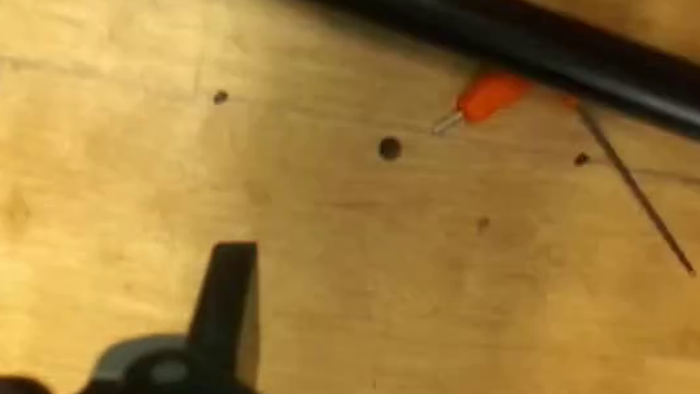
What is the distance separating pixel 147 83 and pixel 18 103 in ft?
0.163

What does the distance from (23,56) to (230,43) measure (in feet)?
0.259

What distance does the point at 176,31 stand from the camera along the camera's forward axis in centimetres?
36.4

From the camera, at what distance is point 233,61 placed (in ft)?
1.205

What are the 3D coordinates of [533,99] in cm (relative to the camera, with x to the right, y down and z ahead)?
(7.3, -3.9, 37.8)

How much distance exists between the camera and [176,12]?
36.2 cm

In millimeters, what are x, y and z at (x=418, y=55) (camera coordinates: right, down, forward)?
(27, -56, 372)

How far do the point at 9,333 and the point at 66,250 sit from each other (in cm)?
4.1

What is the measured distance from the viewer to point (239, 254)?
151mm

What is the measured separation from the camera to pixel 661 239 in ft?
1.288

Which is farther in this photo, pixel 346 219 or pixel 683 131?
pixel 346 219

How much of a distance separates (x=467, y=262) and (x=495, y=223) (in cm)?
2.0

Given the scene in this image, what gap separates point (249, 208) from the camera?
1.241 ft

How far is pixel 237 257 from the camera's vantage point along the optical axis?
150mm

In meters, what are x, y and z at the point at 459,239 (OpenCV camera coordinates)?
(0.044, 0.017, 0.386)

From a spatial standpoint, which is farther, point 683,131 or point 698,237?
point 698,237

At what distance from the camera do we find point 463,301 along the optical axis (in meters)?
0.391

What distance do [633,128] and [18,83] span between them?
0.796 feet

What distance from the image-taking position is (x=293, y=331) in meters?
0.389

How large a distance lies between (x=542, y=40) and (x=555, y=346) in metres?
0.135
